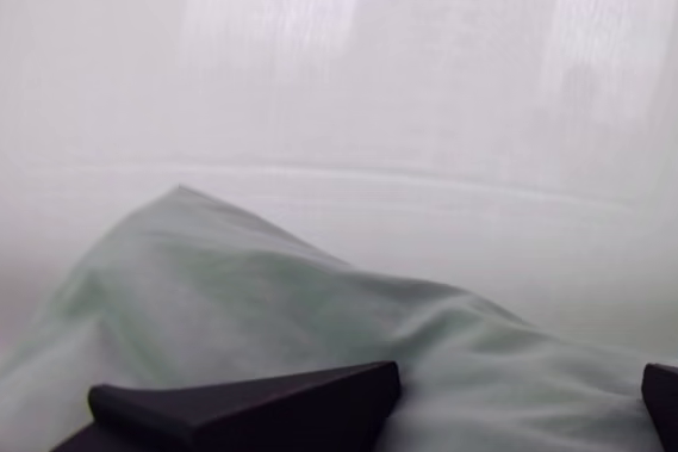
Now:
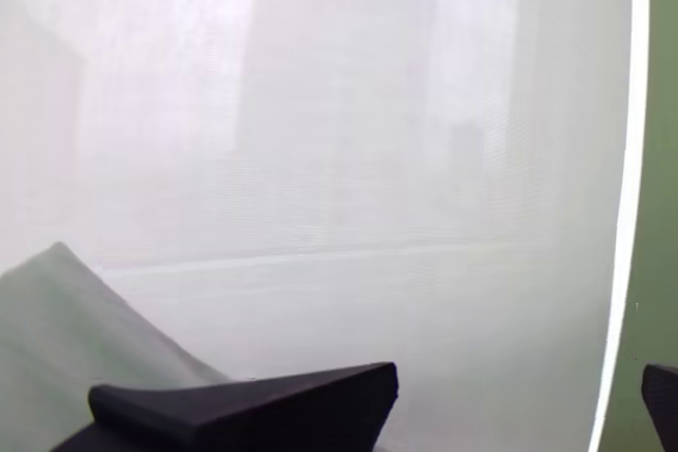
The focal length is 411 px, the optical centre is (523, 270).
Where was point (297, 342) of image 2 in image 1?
[465, 271]
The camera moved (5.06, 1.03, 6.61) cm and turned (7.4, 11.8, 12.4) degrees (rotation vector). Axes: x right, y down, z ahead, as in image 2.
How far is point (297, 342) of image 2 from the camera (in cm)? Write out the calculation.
In image 1: (465, 271)
Lens distortion: too large to triangulate
Estimated depth ≈ 26.0 cm
